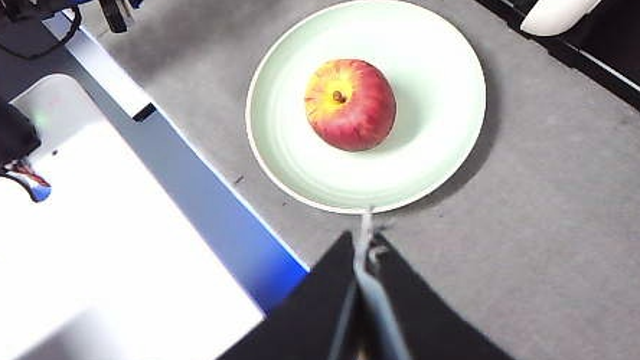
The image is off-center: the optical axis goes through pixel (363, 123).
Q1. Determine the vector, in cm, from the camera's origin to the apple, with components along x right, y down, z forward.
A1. (-1.0, -1.5, 48.5)

